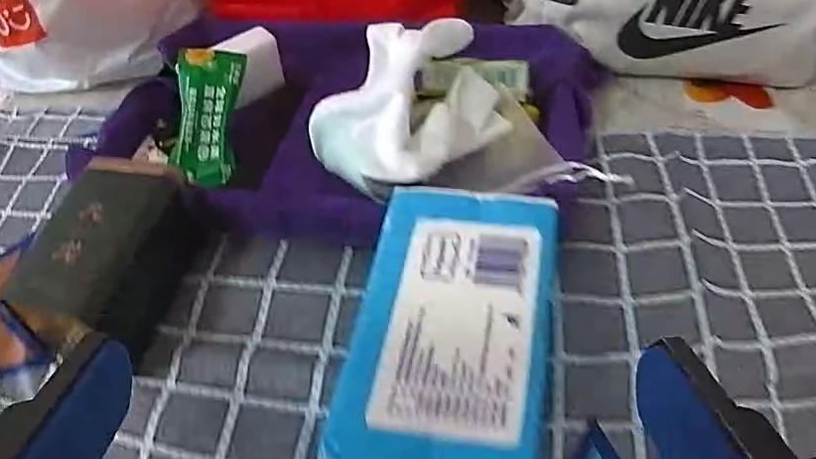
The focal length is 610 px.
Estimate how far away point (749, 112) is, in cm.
43.3
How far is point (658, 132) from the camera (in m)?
0.423
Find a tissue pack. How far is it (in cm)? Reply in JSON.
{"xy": [435, 415], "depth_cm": 23.6}
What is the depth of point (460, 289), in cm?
27.9
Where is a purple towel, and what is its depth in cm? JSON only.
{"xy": [298, 200], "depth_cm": 36.5}
